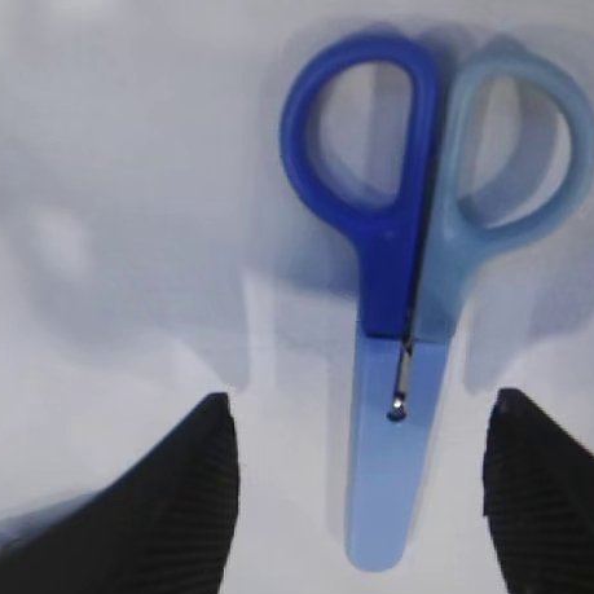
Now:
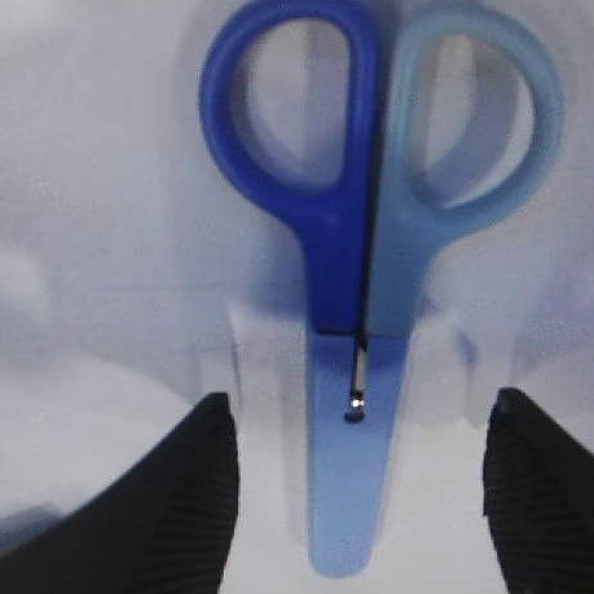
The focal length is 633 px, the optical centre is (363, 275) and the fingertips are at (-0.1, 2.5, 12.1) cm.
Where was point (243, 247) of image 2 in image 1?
[307, 254]
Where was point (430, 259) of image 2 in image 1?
[472, 273]
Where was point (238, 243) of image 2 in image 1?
[302, 252]
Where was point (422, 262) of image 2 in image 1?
[465, 276]
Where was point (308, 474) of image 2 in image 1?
[350, 469]
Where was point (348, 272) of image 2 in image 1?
[399, 281]
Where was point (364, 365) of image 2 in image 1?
[408, 367]
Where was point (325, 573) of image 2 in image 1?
[361, 568]
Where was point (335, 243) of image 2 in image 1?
[388, 257]
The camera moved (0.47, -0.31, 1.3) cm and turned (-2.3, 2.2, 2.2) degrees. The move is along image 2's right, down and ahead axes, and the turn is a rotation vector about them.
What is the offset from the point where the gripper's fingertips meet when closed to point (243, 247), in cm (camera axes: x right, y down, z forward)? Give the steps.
Match in image 1: (307, 254)
Lens distortion: small
With the camera's turn undone = (307, 254) rotated by (2.3, -2.2, -2.2) degrees = (281, 231)
Disparity in x = 281 − 243 = 38 px
Pixels from centre = 281 − 363 = -82 px
Depth = (focal length × move right − pixels from centre × move ahead) ÷ disparity = (633 × 0.47 − (-82) × 1.3) ÷ 38 = (297.51 − (-106.6)) ÷ 38 = 404.11 ÷ 38 = 10.6 cm
Right of the camera = (x − centre x) × depth ÷ focal length = (243 − 363) × 10.6 ÷ 633 = -2.0 cm
Down from the camera = (y − centre y) × depth ÷ focal length = (247 − 275) × 10.6 ÷ 633 = -0.5 cm
From the fingertips = (right, down, depth) − fingertips = (-2.0, -0.5, 10.6) − (-0.1, 2.5, 12.1) = (-1.9, -3.0, -1.5) cm
Between the fingers? no
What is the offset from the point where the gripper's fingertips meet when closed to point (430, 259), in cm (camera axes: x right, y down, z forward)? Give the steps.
Match in image 1: (472, 273)
Lens distortion: small
With the camera's turn undone = (472, 273) rotated by (2.3, -2.2, -2.2) degrees = (447, 244)
Disparity in x = 447 − 430 = 17 px
Pixels from centre = 447 − 363 = 84 px
Depth = (focal length × move right − pixels from centre × move ahead) ÷ disparity = (633 × 0.47 − 84 × 1.3) ÷ 17 = (297.51 − 109.2) ÷ 17 = 188.31 ÷ 17 = 11.1 cm
Right of the camera = (x − centre x) × depth ÷ focal length = (430 − 363) × 11.1 ÷ 633 = 1.2 cm
Down from the camera = (y − centre y) × depth ÷ focal length = (259 − 275) × 11.1 ÷ 633 = -0.3 cm
From the fingertips = (right, down, depth) − fingertips = (1.2, -0.3, 11.1) − (-0.1, 2.5, 12.1) = (1.3, -2.8, -1.0) cm
Between the fingers? no
